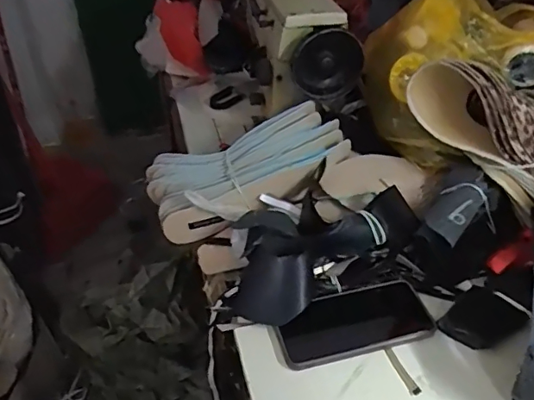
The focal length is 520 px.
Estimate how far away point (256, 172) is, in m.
0.649
